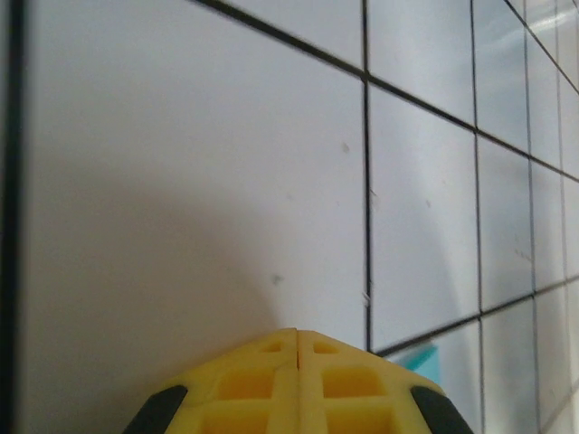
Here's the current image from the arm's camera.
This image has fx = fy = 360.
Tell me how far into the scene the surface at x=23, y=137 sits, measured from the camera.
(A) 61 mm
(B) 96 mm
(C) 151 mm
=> (A) 61 mm
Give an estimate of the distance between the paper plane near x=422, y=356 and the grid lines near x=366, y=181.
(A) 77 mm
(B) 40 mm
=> (A) 77 mm
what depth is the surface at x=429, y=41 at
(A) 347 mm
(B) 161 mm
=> (B) 161 mm
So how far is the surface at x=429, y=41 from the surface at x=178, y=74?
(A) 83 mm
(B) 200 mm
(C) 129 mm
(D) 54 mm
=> (C) 129 mm
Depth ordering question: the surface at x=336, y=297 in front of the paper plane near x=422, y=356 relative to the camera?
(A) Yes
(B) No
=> (A) Yes
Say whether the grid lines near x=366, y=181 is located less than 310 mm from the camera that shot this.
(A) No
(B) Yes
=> (B) Yes
